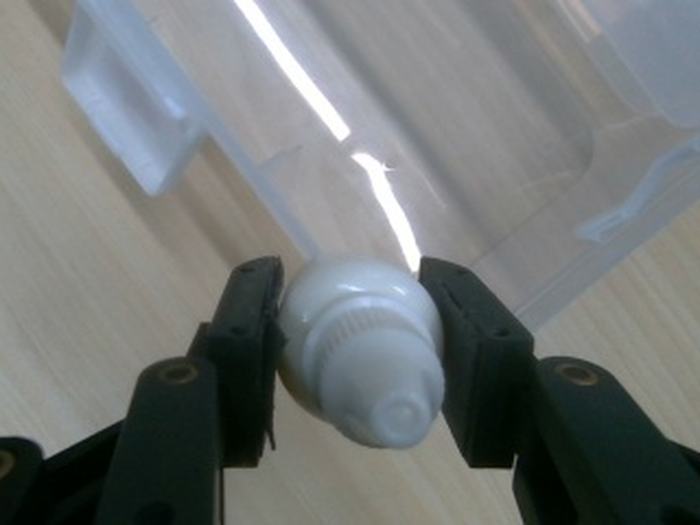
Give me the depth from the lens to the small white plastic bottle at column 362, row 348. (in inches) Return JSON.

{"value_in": 2.9}

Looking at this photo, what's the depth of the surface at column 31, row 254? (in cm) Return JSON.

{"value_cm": 23.3}

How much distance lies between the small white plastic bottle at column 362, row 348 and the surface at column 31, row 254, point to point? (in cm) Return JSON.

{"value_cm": 23.4}

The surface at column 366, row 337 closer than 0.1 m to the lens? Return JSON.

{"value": true}

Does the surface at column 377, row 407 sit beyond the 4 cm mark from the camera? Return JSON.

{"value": true}

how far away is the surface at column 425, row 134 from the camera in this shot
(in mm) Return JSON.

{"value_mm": 269}

